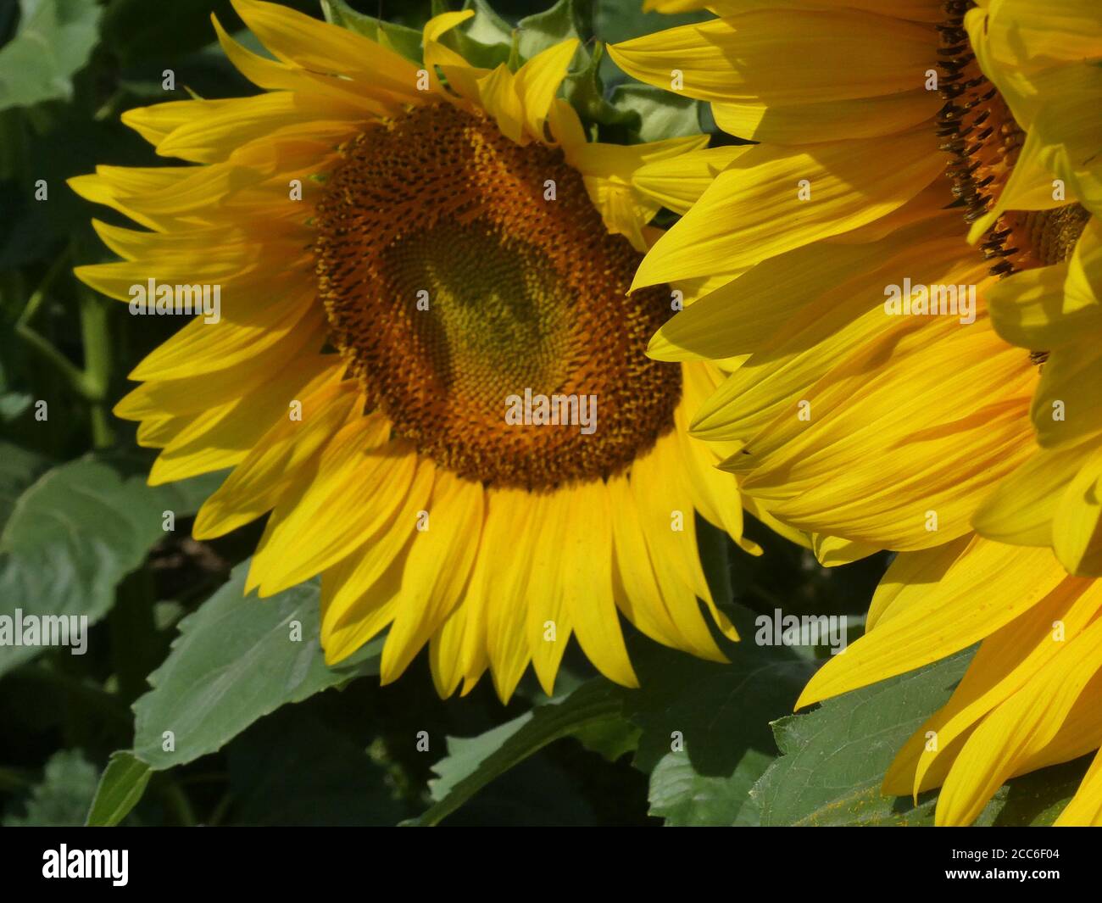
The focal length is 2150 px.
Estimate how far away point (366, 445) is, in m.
0.715
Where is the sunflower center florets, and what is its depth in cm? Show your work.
Location: (491, 302)
Endpoints: (358, 136), (620, 468)
Size in the image = sqrt((620 - 358)^2 + (468 - 136)^2) = 423 px
True size: about 13.5 cm
Depth = focal length * true size / size in the image = 2150 * 13.5 / 423 = 68.6 cm
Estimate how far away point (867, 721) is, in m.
0.581
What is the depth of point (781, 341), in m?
0.554
